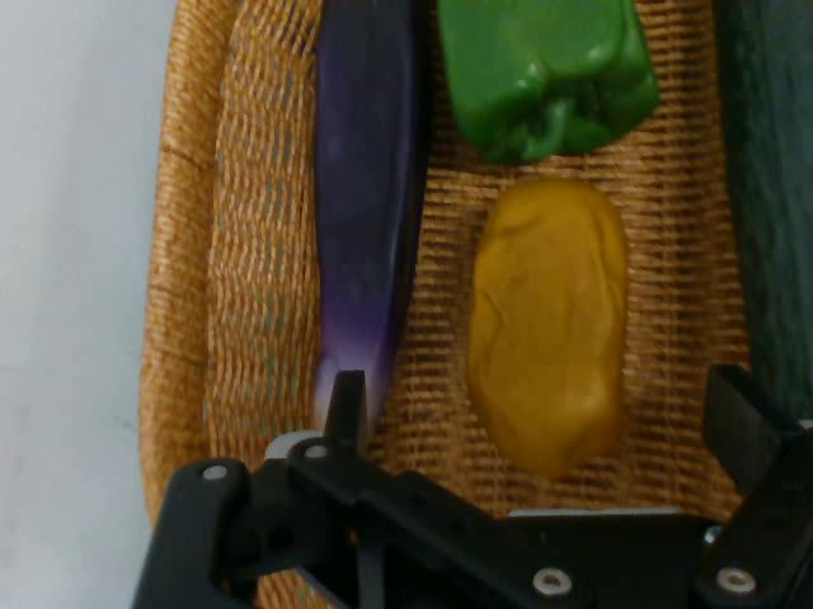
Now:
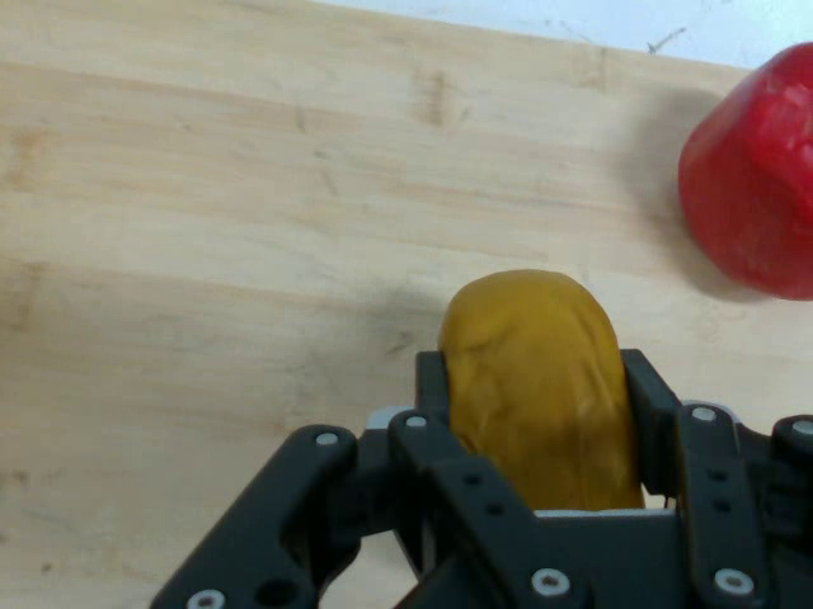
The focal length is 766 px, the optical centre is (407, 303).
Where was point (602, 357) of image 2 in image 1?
moved
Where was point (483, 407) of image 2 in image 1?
moved
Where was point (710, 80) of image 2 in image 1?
out of view
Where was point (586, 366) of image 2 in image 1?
moved
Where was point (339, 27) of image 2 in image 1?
out of view
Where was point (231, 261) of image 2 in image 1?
out of view
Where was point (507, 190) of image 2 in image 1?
out of view
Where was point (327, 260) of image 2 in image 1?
out of view
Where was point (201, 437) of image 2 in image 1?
out of view
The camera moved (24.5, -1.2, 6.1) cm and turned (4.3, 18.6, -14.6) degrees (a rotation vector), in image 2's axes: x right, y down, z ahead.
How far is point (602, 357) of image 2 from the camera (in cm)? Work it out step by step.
In image 1: it moved, so can't triangulate
Depth by eye: about 17.5 cm
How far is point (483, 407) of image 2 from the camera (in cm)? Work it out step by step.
In image 1: it moved, so can't triangulate
Depth by eye: about 16.9 cm
